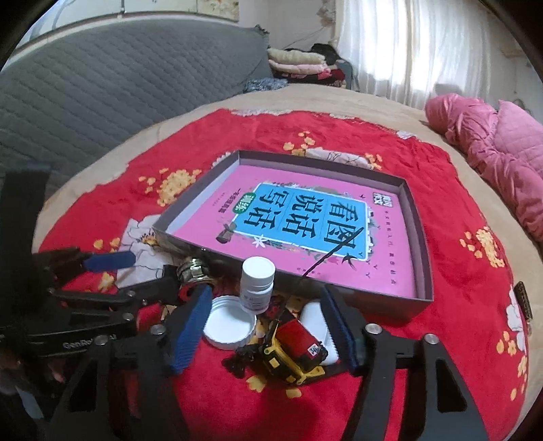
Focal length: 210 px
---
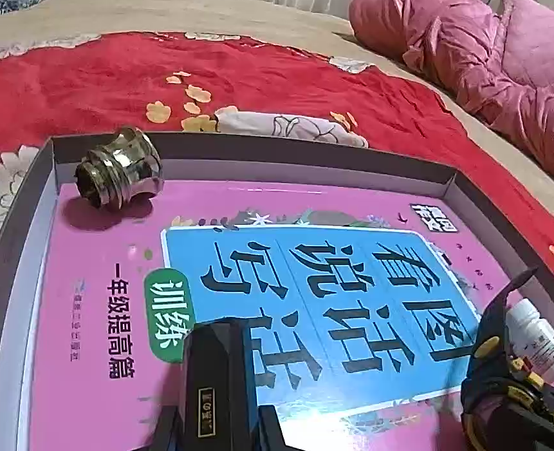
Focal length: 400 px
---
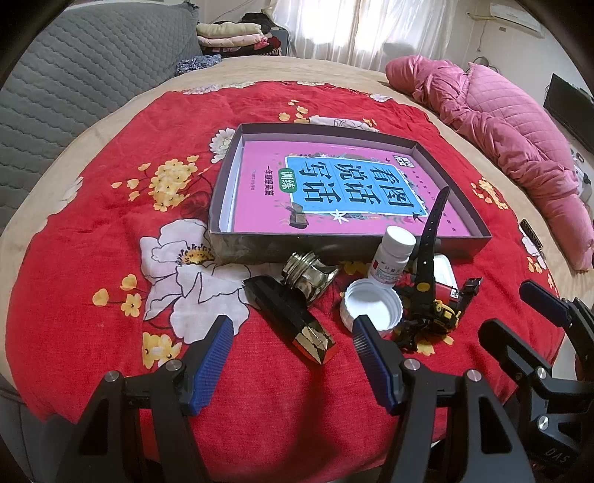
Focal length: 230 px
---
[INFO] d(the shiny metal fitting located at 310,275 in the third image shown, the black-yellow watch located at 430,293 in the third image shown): 9.6 centimeters.
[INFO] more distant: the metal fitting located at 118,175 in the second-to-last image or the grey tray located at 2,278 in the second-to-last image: The metal fitting.
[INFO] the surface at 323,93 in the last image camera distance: 48.3 centimeters.
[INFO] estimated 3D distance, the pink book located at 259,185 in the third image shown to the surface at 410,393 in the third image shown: 23.5 centimeters.
